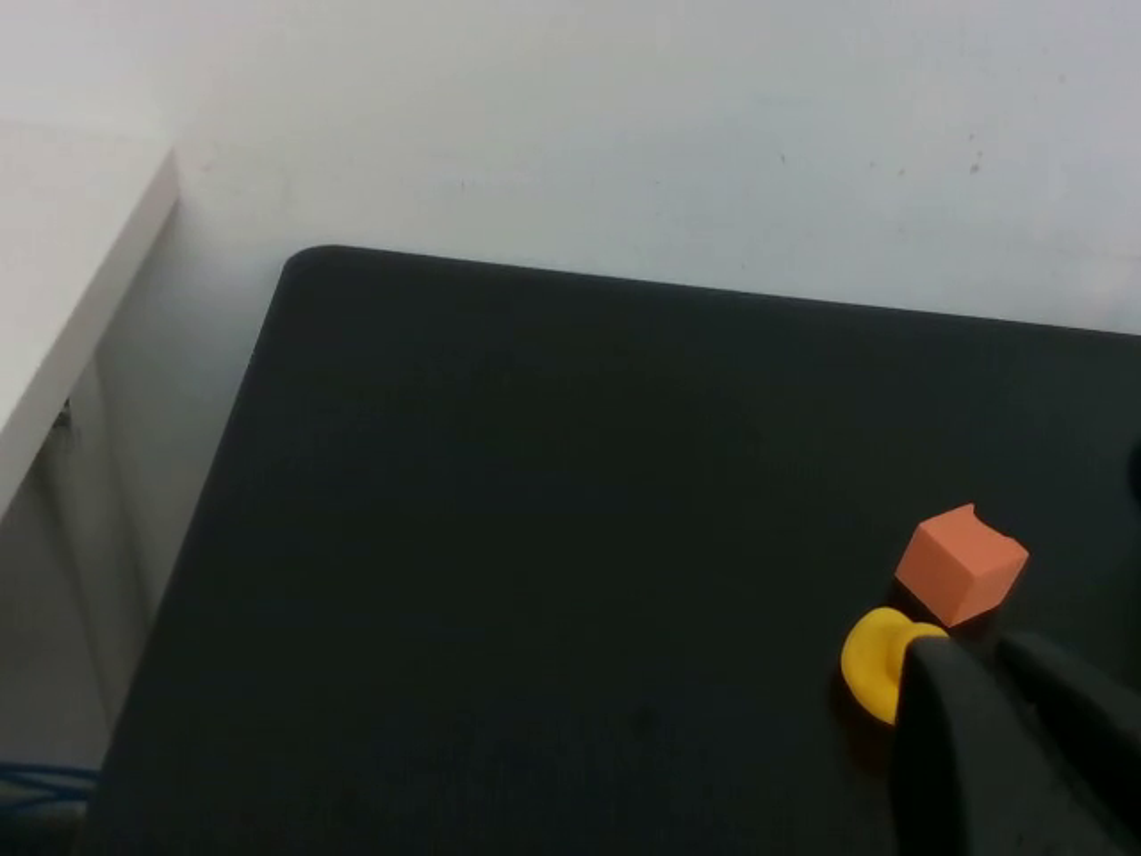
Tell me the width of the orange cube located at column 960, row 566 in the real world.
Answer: Close to 5.2 cm.
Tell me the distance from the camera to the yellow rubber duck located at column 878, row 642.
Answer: Approximately 47.8 cm.
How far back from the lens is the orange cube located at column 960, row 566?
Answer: That's 50.5 cm.
